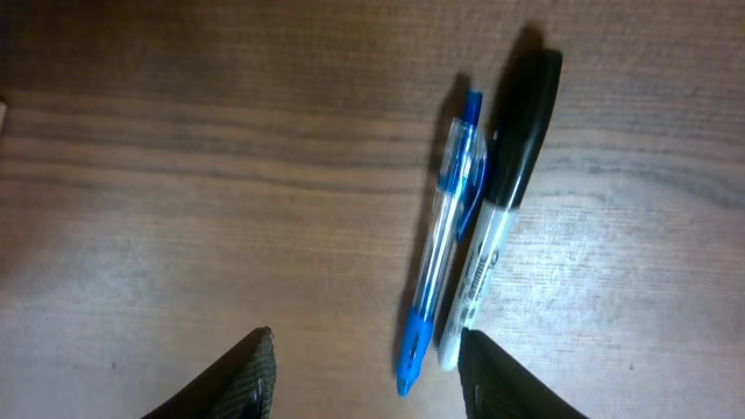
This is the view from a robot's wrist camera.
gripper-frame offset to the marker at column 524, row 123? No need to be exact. 5 cm right, 5 cm up, 5 cm forward
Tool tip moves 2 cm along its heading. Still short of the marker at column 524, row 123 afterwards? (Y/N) Y
